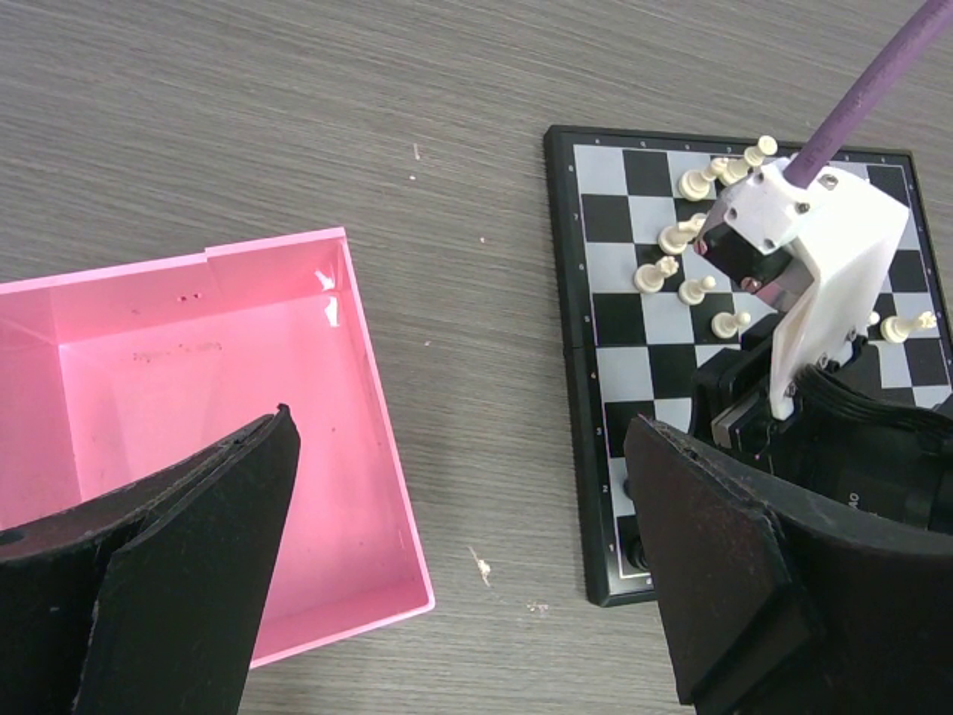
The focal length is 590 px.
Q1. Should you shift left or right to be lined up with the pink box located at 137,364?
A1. Confirmed: left.

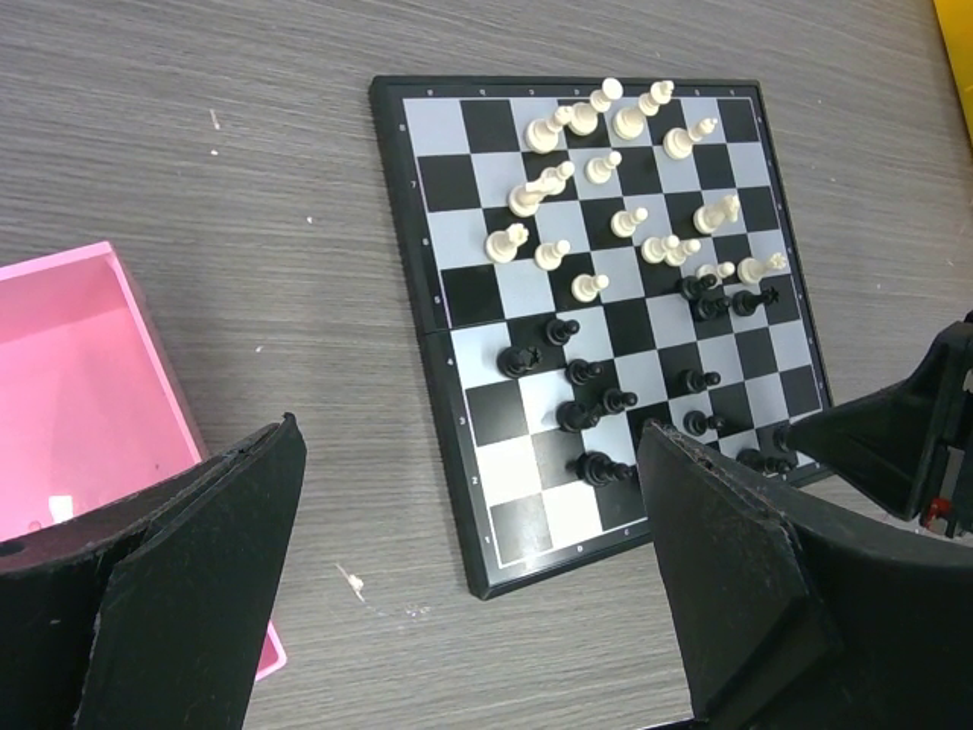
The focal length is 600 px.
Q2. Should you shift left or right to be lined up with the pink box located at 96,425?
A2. Confirmed: left.

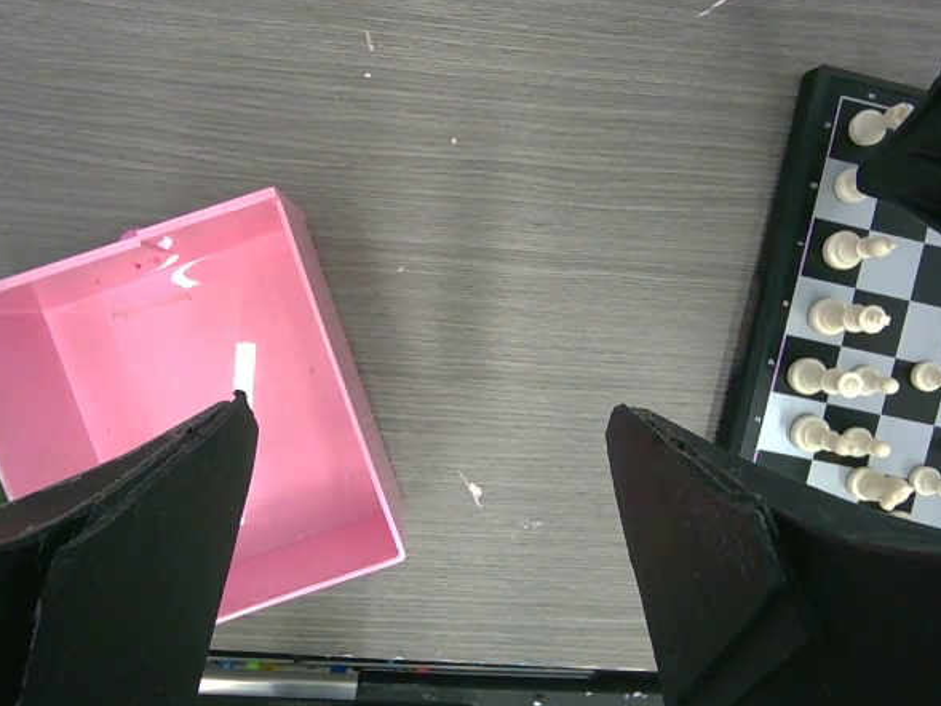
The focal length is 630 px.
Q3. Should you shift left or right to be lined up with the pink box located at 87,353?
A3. Confirmed: left.

